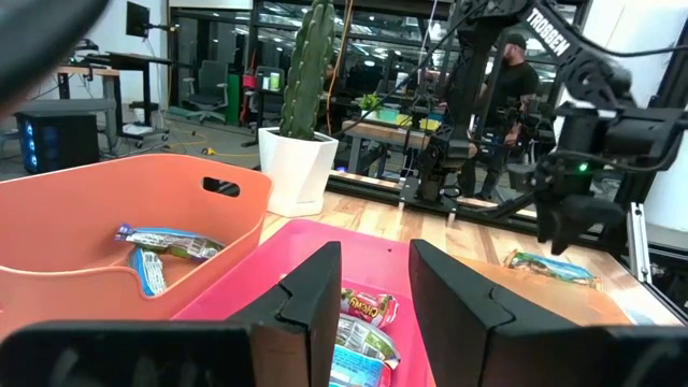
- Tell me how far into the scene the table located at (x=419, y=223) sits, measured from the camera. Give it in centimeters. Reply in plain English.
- It's 74.2 centimeters away.
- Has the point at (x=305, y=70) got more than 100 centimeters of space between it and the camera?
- no
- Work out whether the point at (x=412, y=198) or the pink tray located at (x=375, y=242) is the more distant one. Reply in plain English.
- I'd go with the point at (x=412, y=198).
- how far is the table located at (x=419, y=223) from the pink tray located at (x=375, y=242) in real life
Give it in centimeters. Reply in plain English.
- Roughly 31.2 centimeters.
